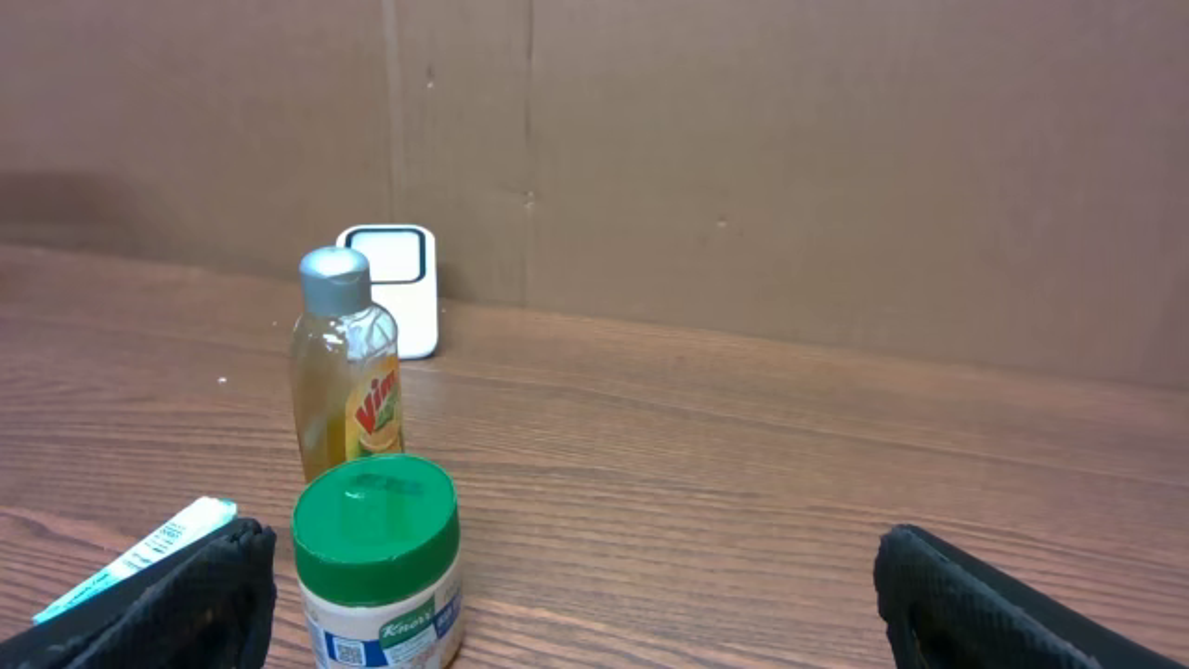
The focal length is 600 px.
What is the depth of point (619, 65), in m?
0.537
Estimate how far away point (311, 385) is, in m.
0.288
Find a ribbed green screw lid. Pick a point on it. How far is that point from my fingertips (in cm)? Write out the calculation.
Where the fingertips would meet: at (587, 553), depth ≈ 9.5 cm
Ribbed green screw lid: at (378, 508), depth ≈ 24.6 cm
Forward = object depth − fingertip depth = 24.6 − 9.5 = 15.1 cm
Right of the fingertips ≈ -8.6 cm
Down from the fingertips ≈ 3.7 cm
Distance = √(forward² + right² + down²) = √(15.1² + (-8.6)² + 3.7²) = 17.8 cm
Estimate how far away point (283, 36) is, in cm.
58.6
